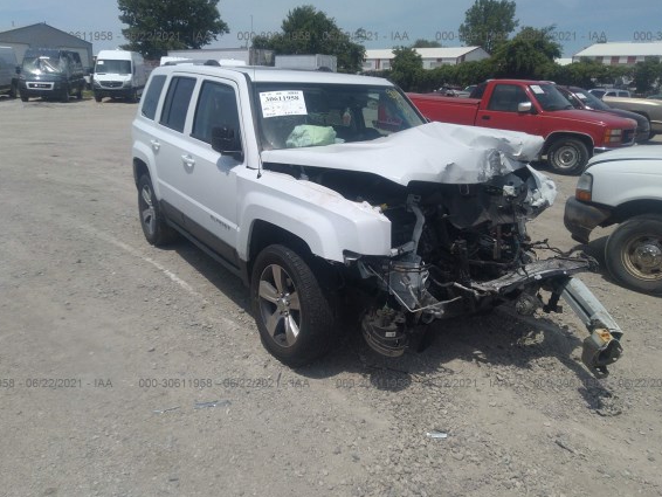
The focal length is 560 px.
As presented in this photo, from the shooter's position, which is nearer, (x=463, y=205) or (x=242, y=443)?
(x=242, y=443)

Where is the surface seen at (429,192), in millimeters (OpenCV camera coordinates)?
(690, -393, 3883)

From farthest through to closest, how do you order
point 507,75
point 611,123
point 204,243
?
point 507,75 > point 611,123 > point 204,243

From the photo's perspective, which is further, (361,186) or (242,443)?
(361,186)

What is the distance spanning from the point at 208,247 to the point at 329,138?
56.7 inches

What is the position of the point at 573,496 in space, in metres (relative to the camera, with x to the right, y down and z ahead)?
(1.21, 1.23, 2.79)

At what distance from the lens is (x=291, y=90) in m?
4.40

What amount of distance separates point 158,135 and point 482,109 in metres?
8.66

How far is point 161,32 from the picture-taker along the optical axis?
50291 mm

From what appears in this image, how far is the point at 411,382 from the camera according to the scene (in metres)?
3.72

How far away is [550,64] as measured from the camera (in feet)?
110

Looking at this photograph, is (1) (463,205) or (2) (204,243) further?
(2) (204,243)

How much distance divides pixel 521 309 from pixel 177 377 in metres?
2.35

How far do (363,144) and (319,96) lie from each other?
2.57 feet

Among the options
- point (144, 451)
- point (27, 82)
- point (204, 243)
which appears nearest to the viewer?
point (144, 451)

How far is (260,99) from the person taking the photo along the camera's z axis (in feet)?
13.9

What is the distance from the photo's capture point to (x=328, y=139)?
4.21m

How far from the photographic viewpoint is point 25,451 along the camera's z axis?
9.82ft

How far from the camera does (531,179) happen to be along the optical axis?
4.25m

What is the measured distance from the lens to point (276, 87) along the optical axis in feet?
14.3

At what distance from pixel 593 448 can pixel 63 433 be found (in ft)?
9.78

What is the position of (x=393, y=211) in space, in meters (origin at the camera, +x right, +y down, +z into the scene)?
(0.42, -0.25, 3.74)

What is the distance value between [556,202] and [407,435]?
7.01 m
